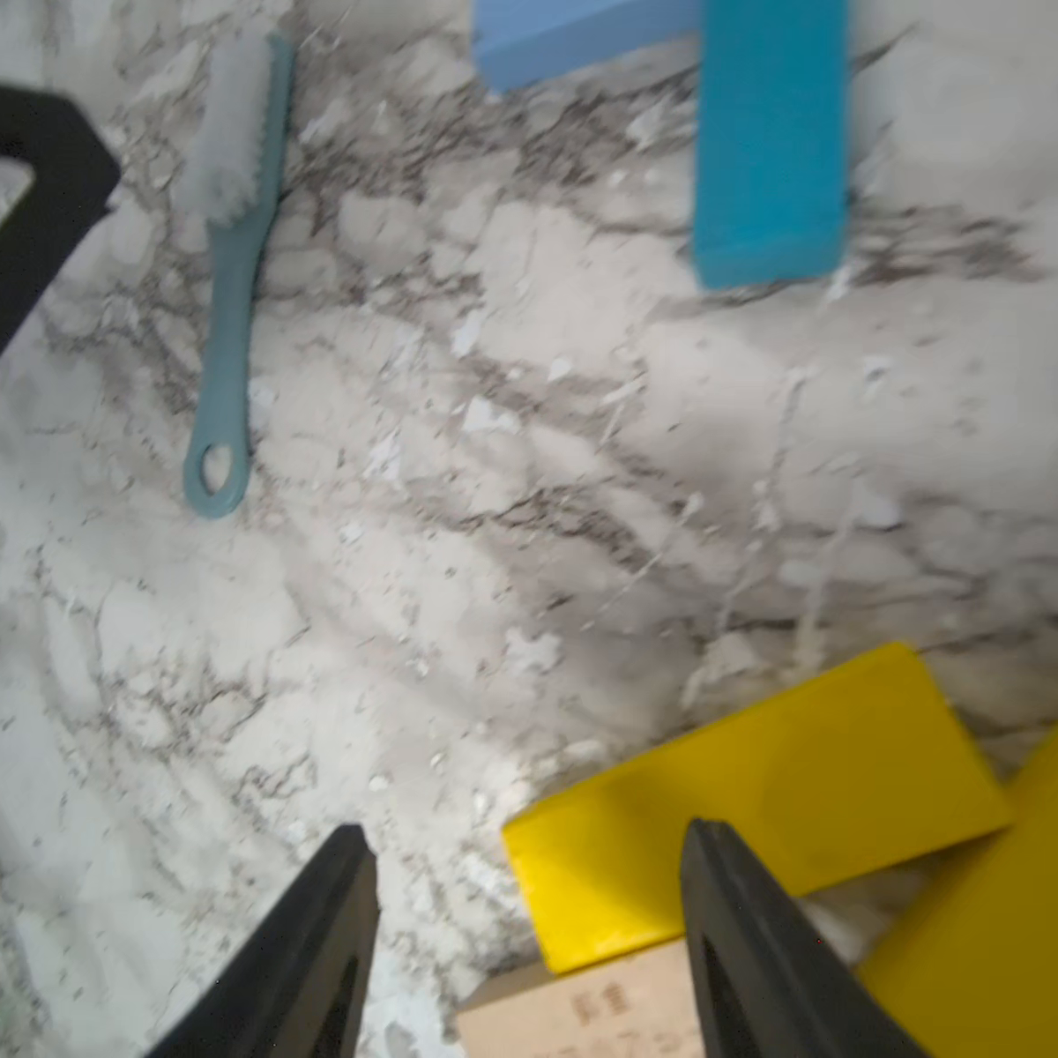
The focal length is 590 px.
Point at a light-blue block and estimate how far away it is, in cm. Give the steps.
Pixel: (771, 78)
Edges: (698, 143), (845, 145)
Size in the image = √((845 − 698)² + (145 − 143)²) = 147 px
True size ≈ 2.9 cm
Distance from the camera = focal length × true size ÷ size in the image = 590 × 2.9 ÷ 147 = 11.6 cm
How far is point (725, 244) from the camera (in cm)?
12.4
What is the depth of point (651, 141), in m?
0.149
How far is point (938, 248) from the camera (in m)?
0.120
